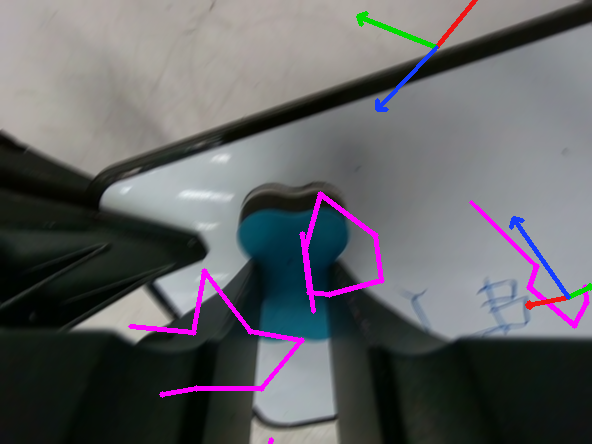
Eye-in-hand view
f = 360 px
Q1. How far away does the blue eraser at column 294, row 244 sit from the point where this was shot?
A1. 5.4 inches

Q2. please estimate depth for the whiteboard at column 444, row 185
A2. 5.5 inches

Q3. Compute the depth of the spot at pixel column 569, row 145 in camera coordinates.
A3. 5.2 inches

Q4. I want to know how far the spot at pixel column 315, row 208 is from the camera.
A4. 5.1 inches

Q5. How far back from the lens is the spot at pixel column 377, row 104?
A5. 4.7 inches

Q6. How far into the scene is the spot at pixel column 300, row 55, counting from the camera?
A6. 11.1 inches

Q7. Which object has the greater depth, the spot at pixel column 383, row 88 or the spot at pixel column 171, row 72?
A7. the spot at pixel column 171, row 72

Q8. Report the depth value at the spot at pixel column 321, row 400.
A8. 9.1 inches

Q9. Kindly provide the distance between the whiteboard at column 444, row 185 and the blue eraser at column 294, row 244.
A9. 2.5 inches

